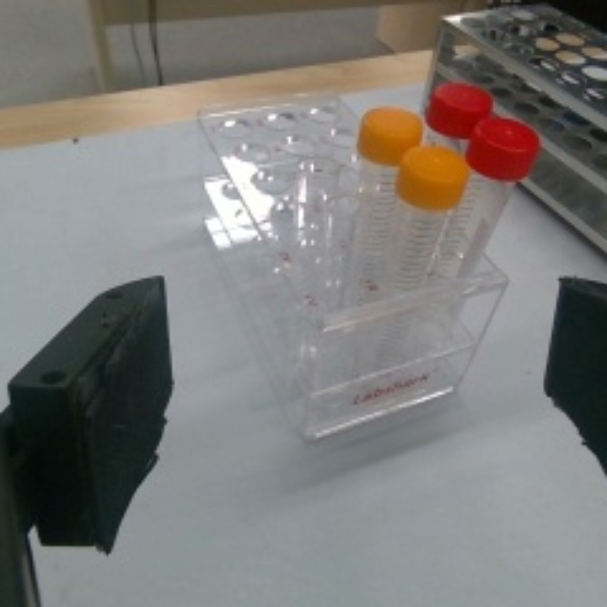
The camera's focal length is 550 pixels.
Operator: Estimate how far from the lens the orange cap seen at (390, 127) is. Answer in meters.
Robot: 0.18
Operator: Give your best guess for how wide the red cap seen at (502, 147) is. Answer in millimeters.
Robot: 20
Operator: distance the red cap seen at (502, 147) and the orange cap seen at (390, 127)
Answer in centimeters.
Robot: 4
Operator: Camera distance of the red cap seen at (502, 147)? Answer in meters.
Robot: 0.16
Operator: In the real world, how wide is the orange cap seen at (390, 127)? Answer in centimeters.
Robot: 2
